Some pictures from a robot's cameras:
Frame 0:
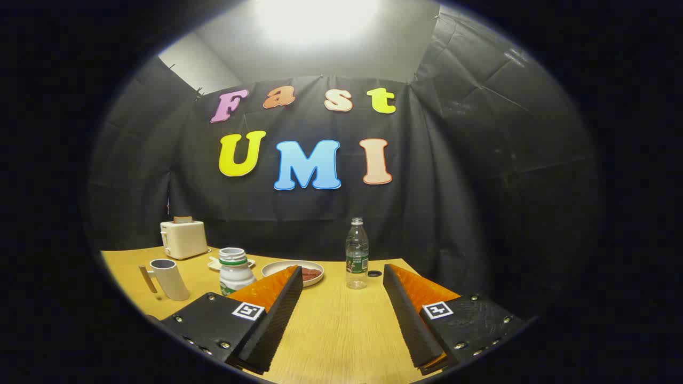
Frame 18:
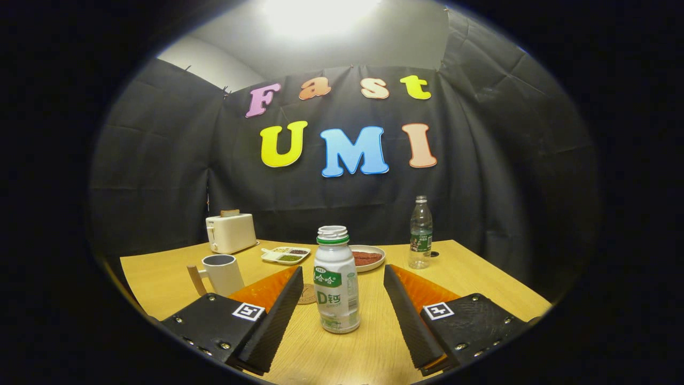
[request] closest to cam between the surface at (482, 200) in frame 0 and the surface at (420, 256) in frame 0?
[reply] Going with the surface at (482, 200) in frame 0.
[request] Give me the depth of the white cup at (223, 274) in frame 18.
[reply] The white cup at (223, 274) in frame 18 sits about 0.276 m away.
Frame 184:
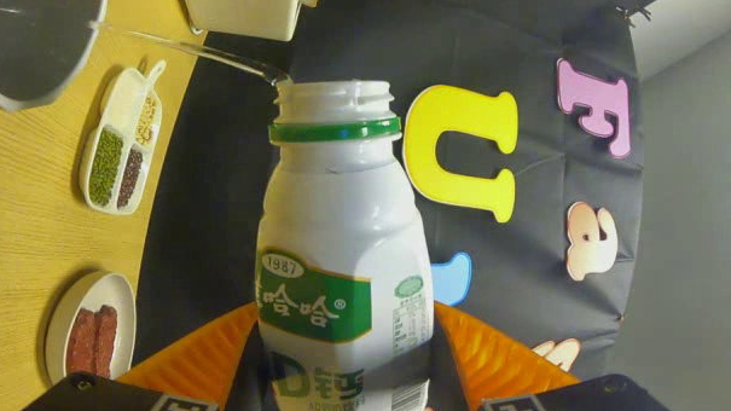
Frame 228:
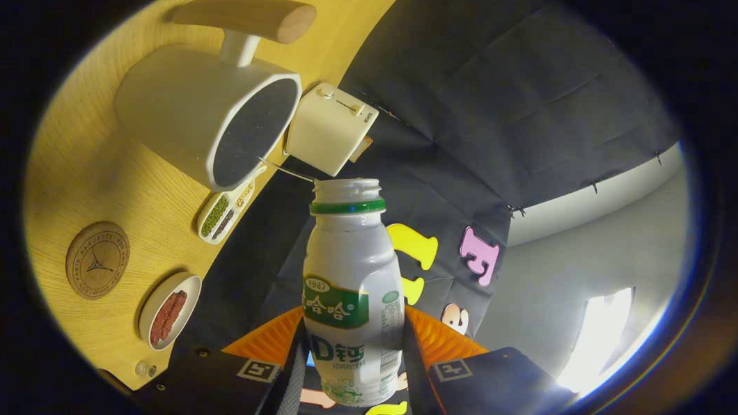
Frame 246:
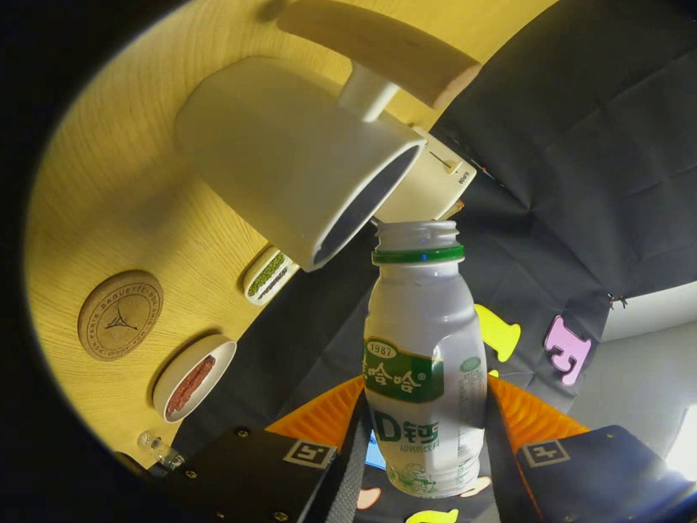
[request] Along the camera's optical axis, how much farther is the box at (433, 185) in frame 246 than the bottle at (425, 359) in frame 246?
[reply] I'd say 0.504 m.
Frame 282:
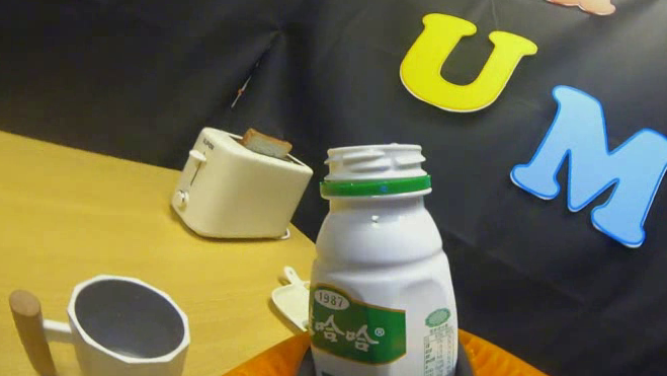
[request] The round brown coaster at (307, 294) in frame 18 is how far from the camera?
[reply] Estimated at 0.344 m.
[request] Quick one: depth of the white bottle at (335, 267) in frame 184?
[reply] It's roughly 0.101 m from the lens.
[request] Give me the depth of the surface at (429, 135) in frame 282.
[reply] Maybe 0.847 m.
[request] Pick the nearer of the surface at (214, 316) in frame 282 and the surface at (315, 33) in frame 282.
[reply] That's the surface at (214, 316) in frame 282.
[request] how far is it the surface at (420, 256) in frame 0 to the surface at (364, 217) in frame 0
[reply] My estimate is 0.413 m.
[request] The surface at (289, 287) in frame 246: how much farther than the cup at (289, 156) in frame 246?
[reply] About 0.727 m further away.
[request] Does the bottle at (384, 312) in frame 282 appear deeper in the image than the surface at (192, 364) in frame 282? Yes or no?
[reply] no
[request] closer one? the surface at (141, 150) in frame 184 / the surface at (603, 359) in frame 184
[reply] The surface at (141, 150) in frame 184, it seems.
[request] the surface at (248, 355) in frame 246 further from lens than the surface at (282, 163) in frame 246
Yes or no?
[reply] yes
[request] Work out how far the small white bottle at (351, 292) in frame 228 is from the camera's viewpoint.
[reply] 0.094 m from the camera.
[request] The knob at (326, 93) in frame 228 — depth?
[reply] Around 0.582 m.
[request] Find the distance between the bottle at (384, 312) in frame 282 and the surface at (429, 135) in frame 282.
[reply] The distance is about 0.816 m.
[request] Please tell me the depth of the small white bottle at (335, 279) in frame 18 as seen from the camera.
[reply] The depth is 0.188 m.
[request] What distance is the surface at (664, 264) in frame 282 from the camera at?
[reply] That's 0.446 m.
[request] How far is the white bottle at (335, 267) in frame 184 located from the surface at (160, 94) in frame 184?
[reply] ~0.670 m
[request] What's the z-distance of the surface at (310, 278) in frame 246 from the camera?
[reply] Around 0.856 m.
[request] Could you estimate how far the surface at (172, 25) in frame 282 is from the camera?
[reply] I'd estimate 1.036 m.
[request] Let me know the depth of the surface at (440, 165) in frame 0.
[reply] Estimated at 0.877 m.
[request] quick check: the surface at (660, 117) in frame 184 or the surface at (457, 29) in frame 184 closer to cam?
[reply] The surface at (457, 29) in frame 184 is the nearer one.
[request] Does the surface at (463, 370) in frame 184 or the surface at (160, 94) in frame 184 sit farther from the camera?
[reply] The surface at (160, 94) in frame 184 is the more distant one.
